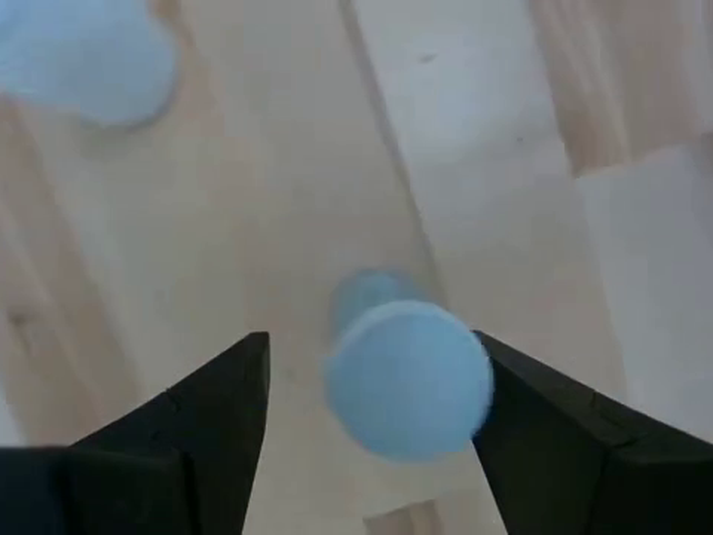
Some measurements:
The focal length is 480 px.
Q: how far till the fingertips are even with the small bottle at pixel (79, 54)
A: Around 0.014 m forward.
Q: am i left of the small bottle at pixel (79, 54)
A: No
